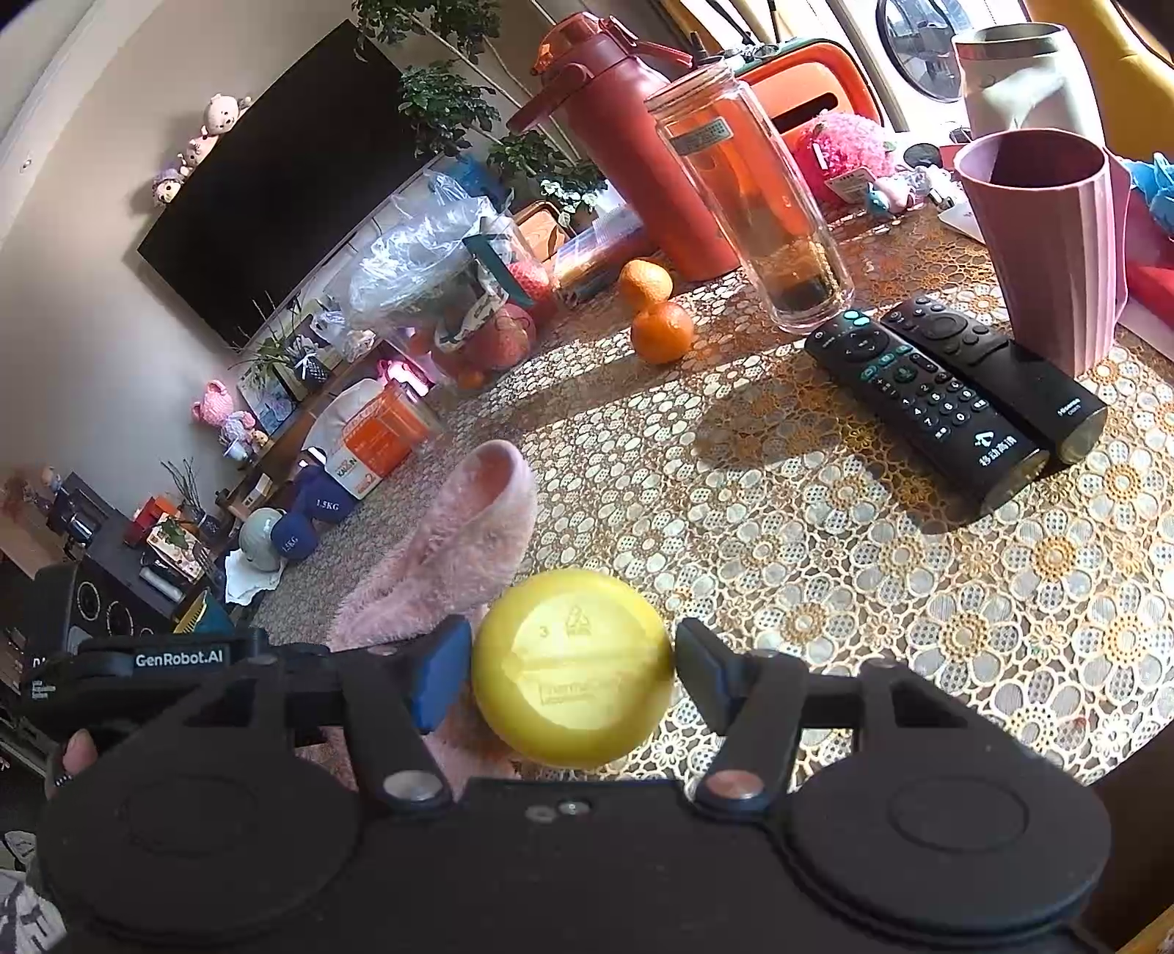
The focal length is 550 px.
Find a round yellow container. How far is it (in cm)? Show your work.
Location: (573, 668)
Endpoints: (472, 657), (673, 679)
Span in pixels = sqrt((673 - 472)**2 + (679 - 657)**2) = 202 px
Physical span ~ 4.6 cm
Distance from the camera = focal length * physical span / span in pixels = 550 * 4.6 / 202 = 12.5 cm
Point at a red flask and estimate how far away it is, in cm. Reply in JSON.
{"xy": [632, 147], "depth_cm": 37.7}
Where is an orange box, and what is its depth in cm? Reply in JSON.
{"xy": [800, 81], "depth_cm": 37.1}
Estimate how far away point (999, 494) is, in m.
0.168
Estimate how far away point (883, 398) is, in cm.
22.9
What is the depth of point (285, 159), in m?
1.447
